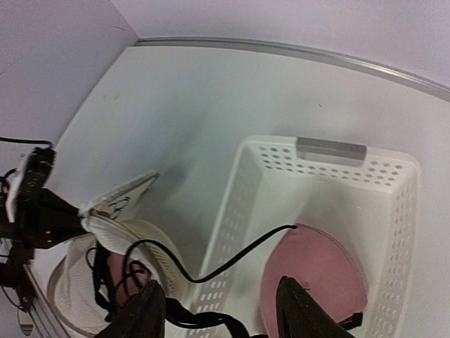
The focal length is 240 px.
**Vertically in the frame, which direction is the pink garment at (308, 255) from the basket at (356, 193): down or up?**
down

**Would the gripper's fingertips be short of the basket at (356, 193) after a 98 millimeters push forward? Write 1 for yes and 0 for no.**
1

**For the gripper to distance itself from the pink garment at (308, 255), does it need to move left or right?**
left

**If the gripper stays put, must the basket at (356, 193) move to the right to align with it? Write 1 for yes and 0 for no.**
0

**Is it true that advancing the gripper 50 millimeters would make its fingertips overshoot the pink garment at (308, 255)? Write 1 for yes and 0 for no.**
0

